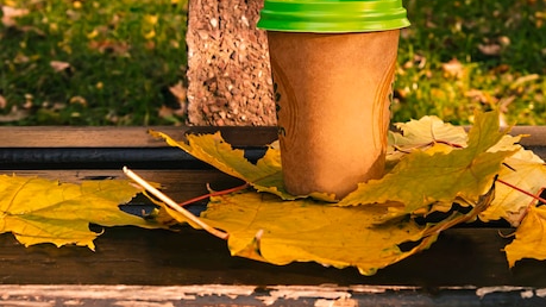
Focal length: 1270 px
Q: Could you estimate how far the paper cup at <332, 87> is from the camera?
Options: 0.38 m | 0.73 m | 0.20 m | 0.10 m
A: 0.73 m
